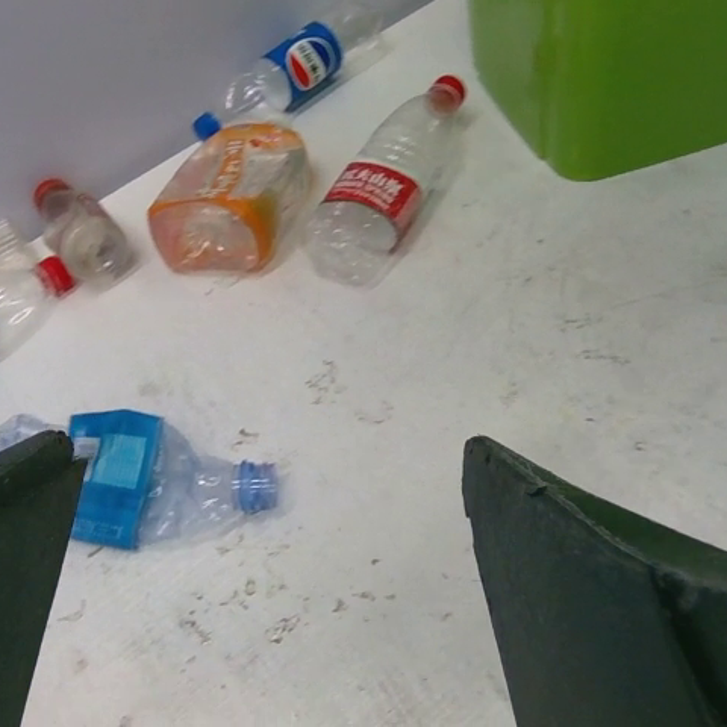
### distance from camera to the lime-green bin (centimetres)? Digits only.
45.8

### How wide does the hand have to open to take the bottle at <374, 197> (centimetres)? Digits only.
6.4

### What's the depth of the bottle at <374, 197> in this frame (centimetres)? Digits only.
50.1

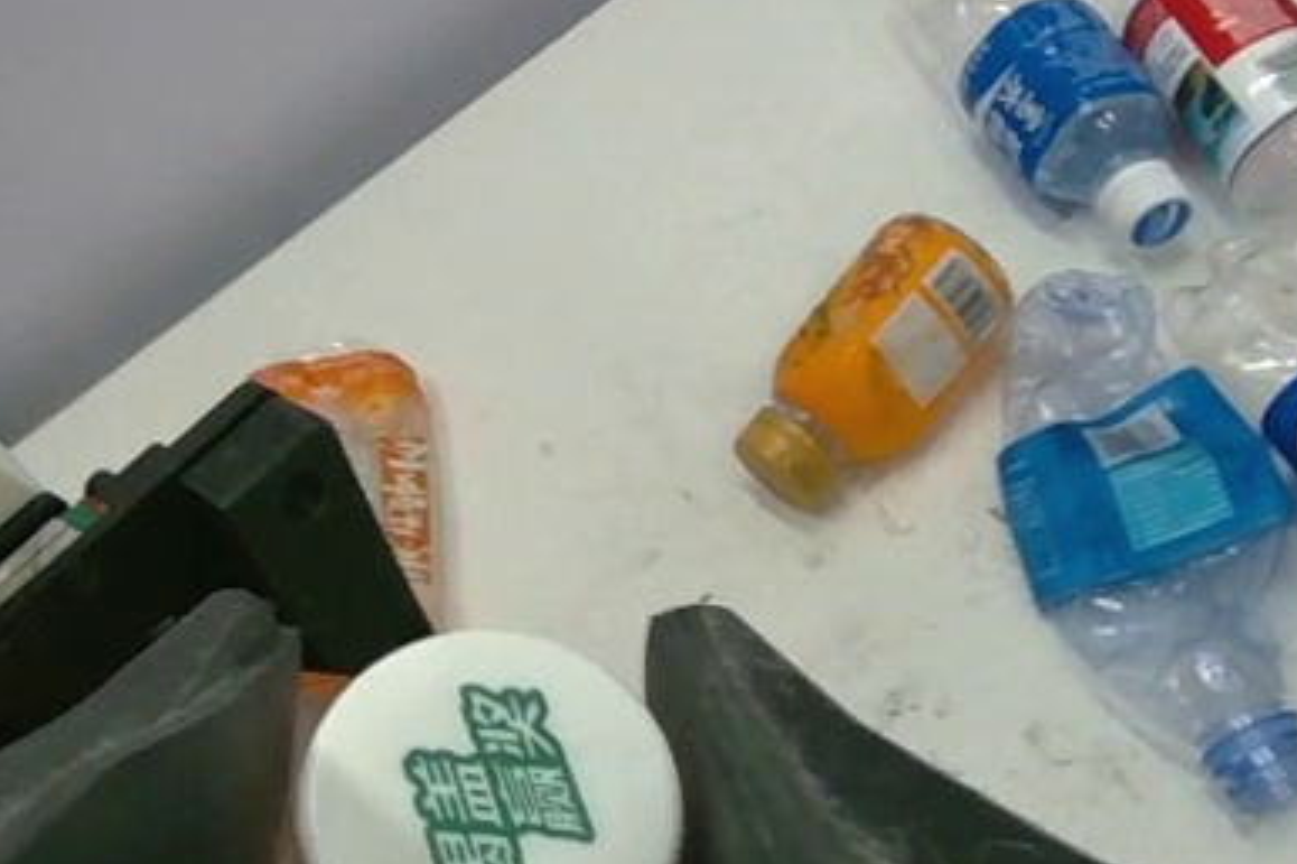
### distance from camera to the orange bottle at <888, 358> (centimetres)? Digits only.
54.6

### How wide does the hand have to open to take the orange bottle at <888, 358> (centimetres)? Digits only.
6.4

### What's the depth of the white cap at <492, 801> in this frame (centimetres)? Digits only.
10.9

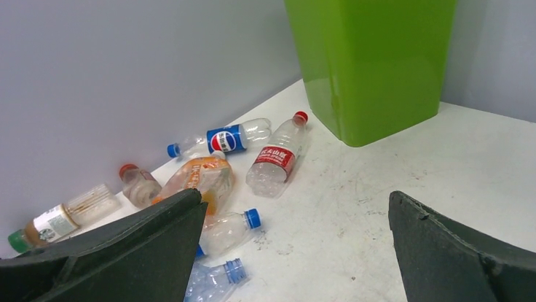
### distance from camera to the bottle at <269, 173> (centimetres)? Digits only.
57.2

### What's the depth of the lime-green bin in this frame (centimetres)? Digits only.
49.8

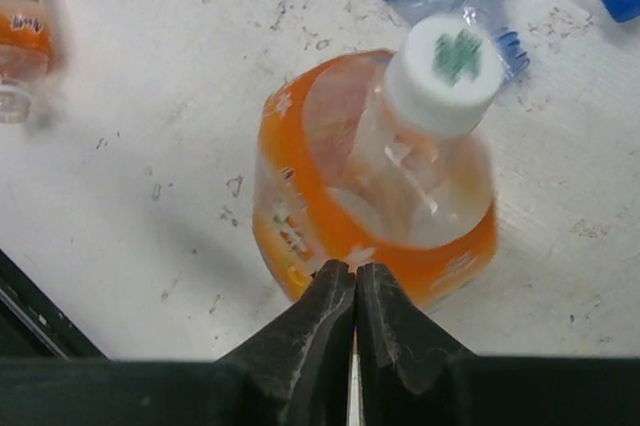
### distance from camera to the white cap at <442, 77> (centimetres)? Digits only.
13.7

